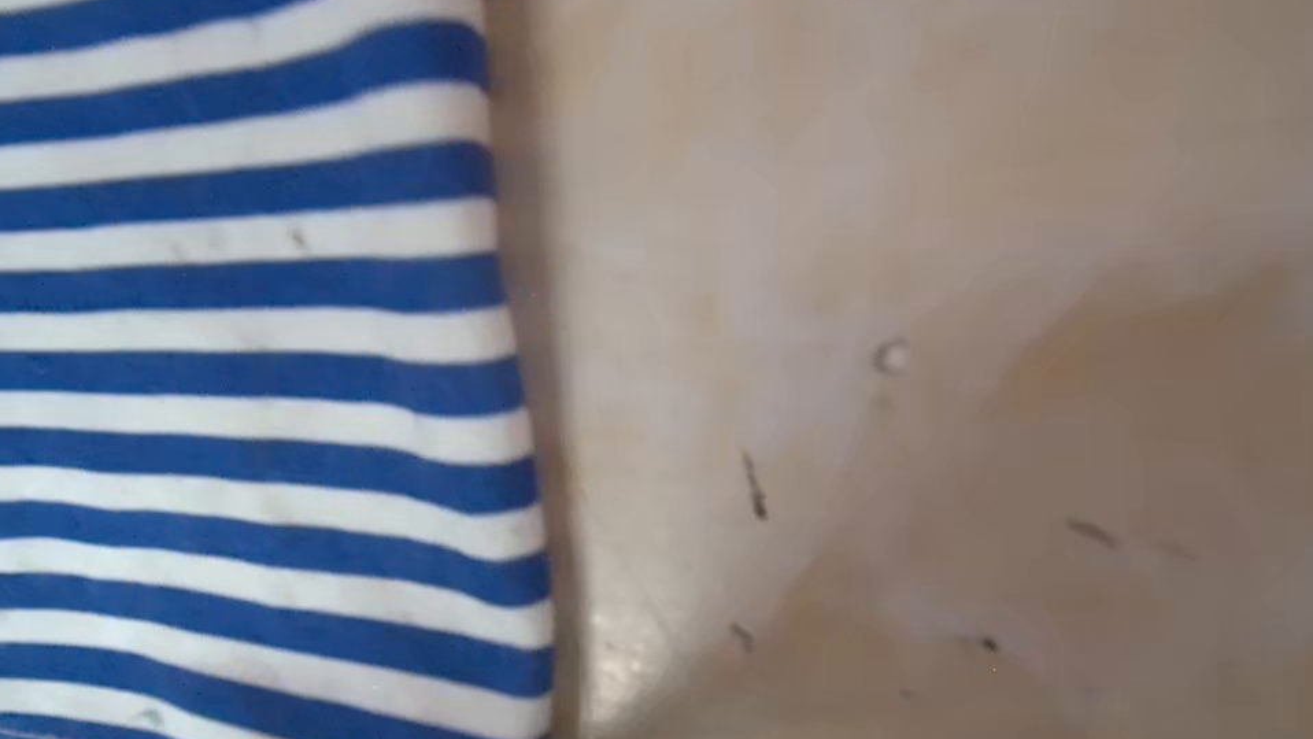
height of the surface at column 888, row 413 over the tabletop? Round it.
Approx. 0 inches
